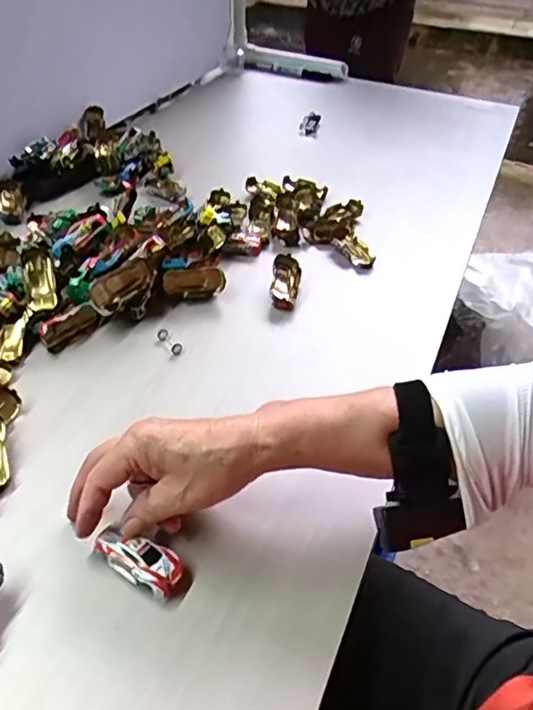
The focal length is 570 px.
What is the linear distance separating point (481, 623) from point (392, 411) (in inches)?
11.77

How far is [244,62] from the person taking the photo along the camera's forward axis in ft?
3.826

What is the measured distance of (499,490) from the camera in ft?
1.198

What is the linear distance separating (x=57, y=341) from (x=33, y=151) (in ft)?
1.111

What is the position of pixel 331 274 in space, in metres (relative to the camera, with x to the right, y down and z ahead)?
(0.077, -0.095, 0.678)

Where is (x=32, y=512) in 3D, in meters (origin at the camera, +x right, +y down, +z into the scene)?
(-0.168, 0.113, 0.409)

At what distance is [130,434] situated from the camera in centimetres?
36.1

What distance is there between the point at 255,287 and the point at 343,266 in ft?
0.396

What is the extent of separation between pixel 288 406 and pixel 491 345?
1.267 meters

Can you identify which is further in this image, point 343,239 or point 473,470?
point 343,239

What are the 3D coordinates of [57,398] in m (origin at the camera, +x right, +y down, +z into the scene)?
(-0.181, 0.038, 0.493)

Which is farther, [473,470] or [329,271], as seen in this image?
[329,271]

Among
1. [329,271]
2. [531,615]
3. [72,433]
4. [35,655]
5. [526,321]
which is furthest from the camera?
[526,321]

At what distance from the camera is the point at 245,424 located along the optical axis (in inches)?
14.10

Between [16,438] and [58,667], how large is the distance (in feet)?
0.604

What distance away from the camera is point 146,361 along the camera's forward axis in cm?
53.7

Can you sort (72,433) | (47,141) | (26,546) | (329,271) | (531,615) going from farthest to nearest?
1. (531,615)
2. (47,141)
3. (329,271)
4. (72,433)
5. (26,546)

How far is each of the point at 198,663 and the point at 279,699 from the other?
2.02 inches

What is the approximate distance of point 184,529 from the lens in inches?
15.94

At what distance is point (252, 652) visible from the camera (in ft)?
1.156

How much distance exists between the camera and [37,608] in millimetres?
363

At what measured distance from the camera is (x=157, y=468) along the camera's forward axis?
1.182 ft

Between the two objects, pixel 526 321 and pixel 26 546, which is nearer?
pixel 26 546
